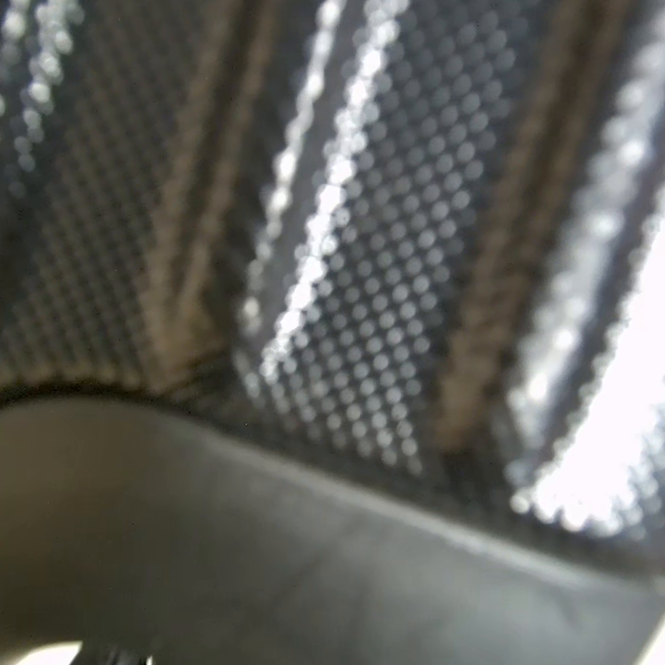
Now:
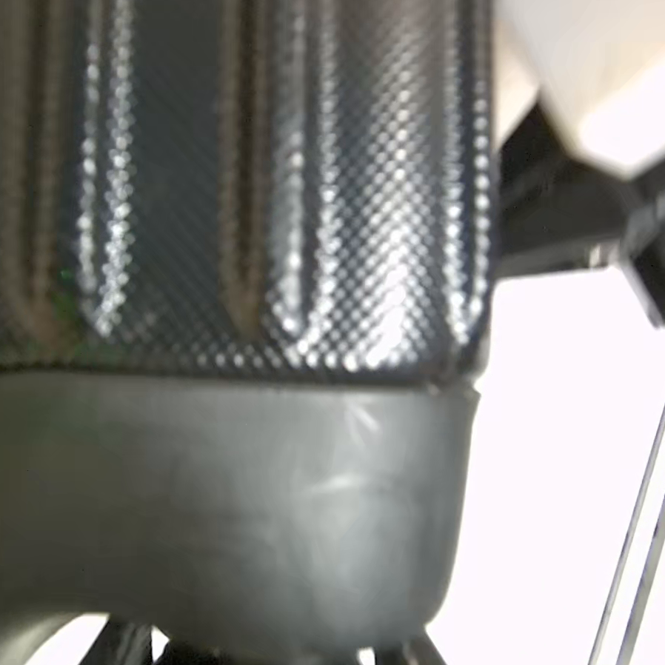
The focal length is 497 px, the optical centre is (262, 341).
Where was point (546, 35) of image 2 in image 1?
out of view
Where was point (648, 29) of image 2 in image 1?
out of view
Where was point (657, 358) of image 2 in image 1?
out of view
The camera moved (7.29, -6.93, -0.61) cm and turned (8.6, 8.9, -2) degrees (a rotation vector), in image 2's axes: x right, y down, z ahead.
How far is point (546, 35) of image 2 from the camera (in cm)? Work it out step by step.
Match in image 1: out of view, so can't triangulate
Depth ~ 7.9 cm
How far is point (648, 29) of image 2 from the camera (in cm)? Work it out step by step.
Match in image 1: out of view, so can't triangulate
Depth ~ 7.0 cm
